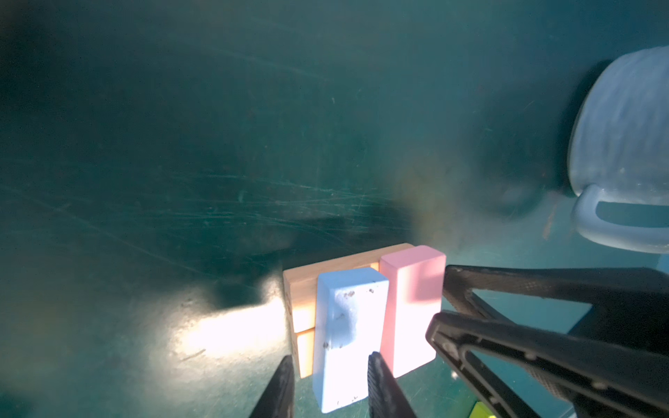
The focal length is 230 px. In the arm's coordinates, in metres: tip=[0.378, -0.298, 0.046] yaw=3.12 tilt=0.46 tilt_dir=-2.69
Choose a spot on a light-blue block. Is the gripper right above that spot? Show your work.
Light-blue block: pixel (351, 296)
Where the gripper would land: (323, 355)
Gap right in the image ≈ 0.012 m
Gap up in the image ≈ 0.023 m
Image right, in the arm's axes = (cos(yaw), sin(yaw)) = (cos(3.12), sin(3.12)) = (-1.000, 0.022)
Image up, in the arm's axes = (-sin(yaw), cos(yaw)) = (-0.022, -1.000)
Move = gap right * image right + gap up * image up = 0.012 * (-1.000, 0.022) + 0.023 * (-0.022, -1.000) = (-0.013, -0.023) m
Target = tip + move = (0.378, -0.298) + (-0.013, -0.023) = (0.365, -0.321) m
Distance to move = sqrt((-0.013)^2 + (-0.023)^2) = 0.026 m
Lined up (within 0.02 m)? 0.026 >= 0.02, so no
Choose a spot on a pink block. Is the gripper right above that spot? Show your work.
Pink block: pixel (412, 267)
Where the gripper would land: (323, 355)
Gap right in the image ≈ 0.044 m
Gap up in the image ≈ 0.029 m
Image right, in the arm's axes = (cos(yaw), sin(yaw)) = (cos(3.12), sin(3.12)) = (-1.000, 0.022)
Image up, in the arm's axes = (-sin(yaw), cos(yaw)) = (-0.022, -1.000)
Move = gap right * image right + gap up * image up = 0.044 * (-1.000, 0.022) + 0.029 * (-0.022, -1.000) = (-0.045, -0.028) m
Target = tip + move = (0.378, -0.298) + (-0.045, -0.028) = (0.333, -0.326) m
Distance to move = sqrt((-0.045)^2 + (-0.028)^2) = 0.053 m
Lined up (within 0.02 m)? 0.053 >= 0.02, so no
